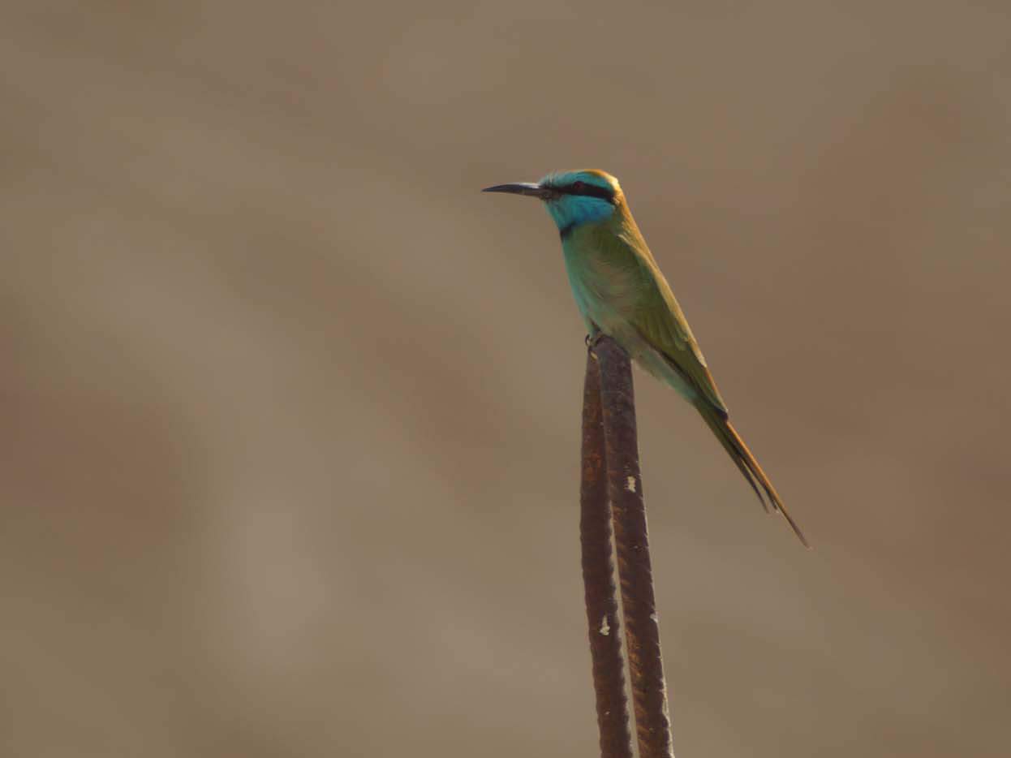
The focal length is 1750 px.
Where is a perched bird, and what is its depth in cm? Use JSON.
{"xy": [634, 303], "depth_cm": 68.9}
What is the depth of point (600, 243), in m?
0.708
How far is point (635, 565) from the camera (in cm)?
45.6
